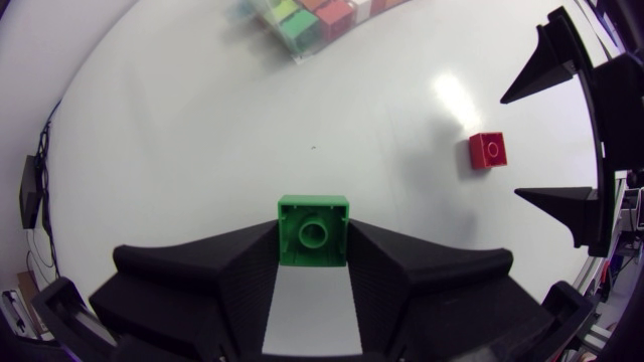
Q1. the camera and the green duplo brick at x=313, y=231 less than 20 centimeters apart?
A1. Yes

Q2. I want the depth gap: how far behind the spot at x=363, y=280 is the red brick at x=487, y=151? Roughly is fine.
A2. ~9 centimeters

Q3. Range to the spot at x=195, y=171? Roughly is fine.
A3. ~20 centimeters

Q4. How far is the spot at x=437, y=122 from me, looking through this camera? Roughly is fine.
A4. ~19 centimeters

Q5. distance camera the spot at x=439, y=294
Roughly is fine.
A5. ~4 centimeters

Q6. What's the distance from my viewpoint to the spot at x=265, y=304? Roughly is fine.
A6. ~7 centimeters

Q7. How far does the spot at x=503, y=182 lie from the point of view of this shot? Roughly is fine.
A7. ~17 centimeters

Q8. the depth at the spot at x=210, y=140? Roughly is fine.
A8. ~20 centimeters

